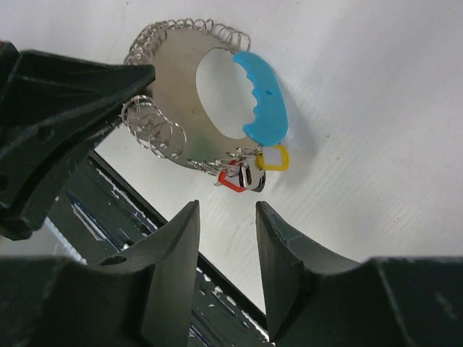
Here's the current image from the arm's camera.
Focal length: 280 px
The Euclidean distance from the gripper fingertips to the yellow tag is 7.5 centimetres.
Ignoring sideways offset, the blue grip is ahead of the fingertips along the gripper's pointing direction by 7.2 centimetres.
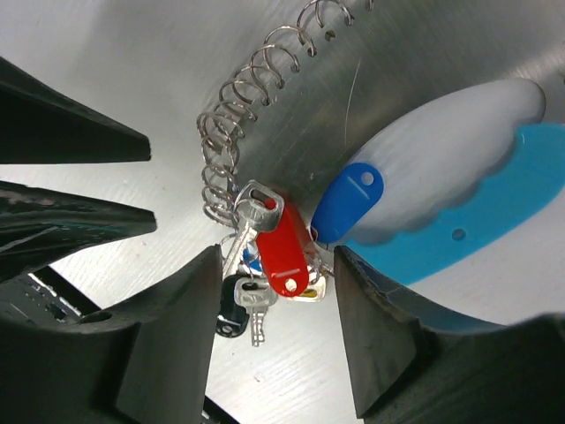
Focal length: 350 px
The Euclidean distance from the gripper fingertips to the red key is 1.7 centimetres.
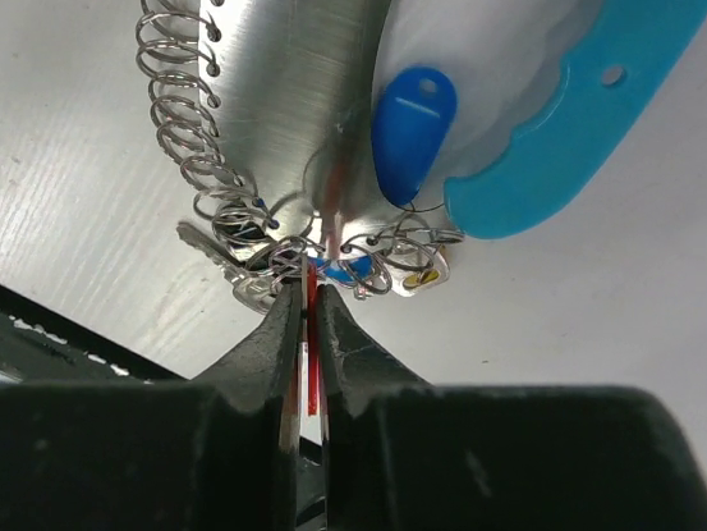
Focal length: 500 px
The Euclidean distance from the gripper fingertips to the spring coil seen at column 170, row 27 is 8.9 centimetres.
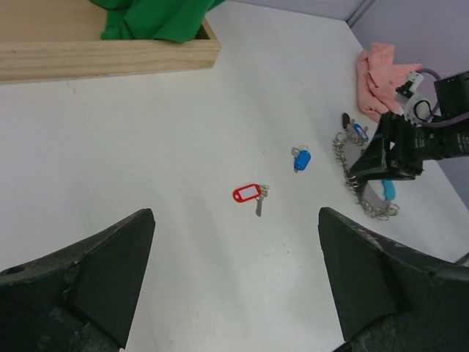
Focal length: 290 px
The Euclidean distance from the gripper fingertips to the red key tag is 28.9 centimetres.
